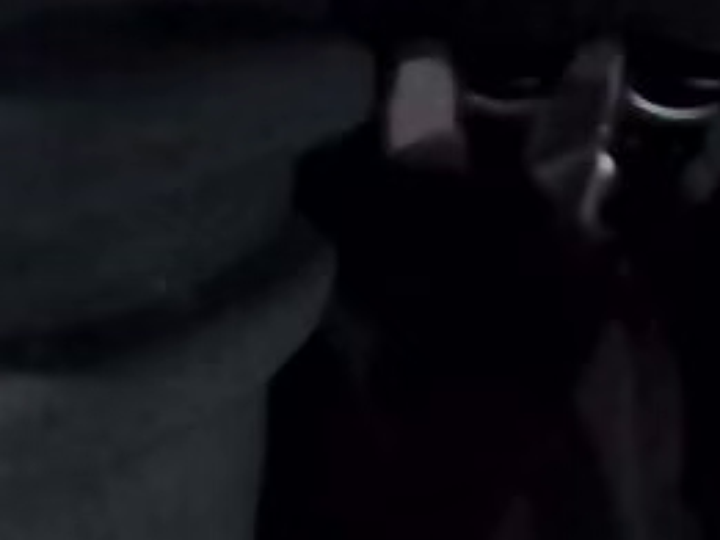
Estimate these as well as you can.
1. Camera-to-point at [67, 400] range, in metres? Number only.
0.050
2. i need the depth for the point at [53, 475]
(in metres) Number only.
0.052
3. the depth at the point at [26, 500], in metres? Number only.
0.052
